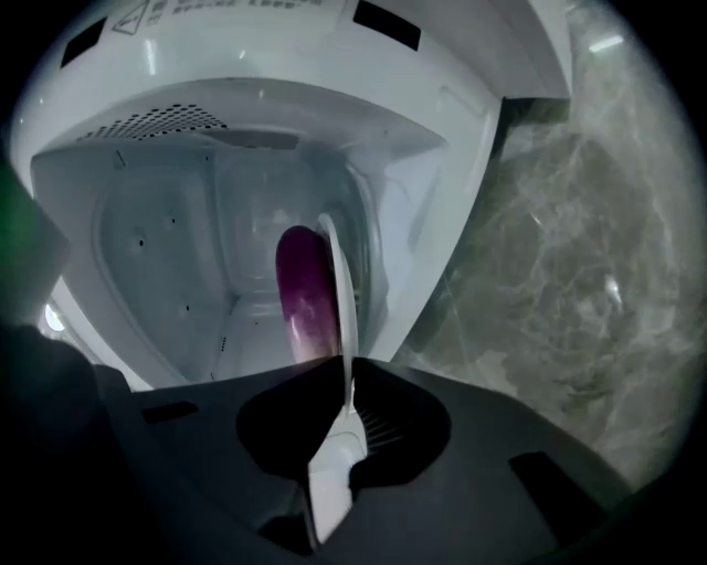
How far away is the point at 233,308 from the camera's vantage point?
302 mm

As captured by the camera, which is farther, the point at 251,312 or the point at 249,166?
the point at 251,312

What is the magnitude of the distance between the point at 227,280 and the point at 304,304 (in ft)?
0.959

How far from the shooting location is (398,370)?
8.1 cm

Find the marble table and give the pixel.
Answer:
(554, 276)

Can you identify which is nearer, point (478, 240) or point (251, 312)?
point (478, 240)

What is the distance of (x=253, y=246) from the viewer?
11.50 inches

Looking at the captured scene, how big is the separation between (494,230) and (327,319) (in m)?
0.111

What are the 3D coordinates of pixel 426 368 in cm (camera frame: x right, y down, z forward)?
(6.0, 7.1, 11.9)

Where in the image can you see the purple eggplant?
(301, 287)

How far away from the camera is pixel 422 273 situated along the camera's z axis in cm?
8.4

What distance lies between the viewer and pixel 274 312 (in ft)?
1.091

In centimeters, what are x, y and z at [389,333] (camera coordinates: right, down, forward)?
(2.4, 3.6, 10.8)

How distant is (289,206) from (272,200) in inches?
1.28

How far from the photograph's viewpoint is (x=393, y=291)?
94mm

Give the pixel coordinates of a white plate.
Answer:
[341,291]

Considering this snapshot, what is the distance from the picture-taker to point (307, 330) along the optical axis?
0.107 m

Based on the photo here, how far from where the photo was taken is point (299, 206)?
265 millimetres

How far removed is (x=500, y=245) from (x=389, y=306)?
70mm

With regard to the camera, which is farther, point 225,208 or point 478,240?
point 225,208
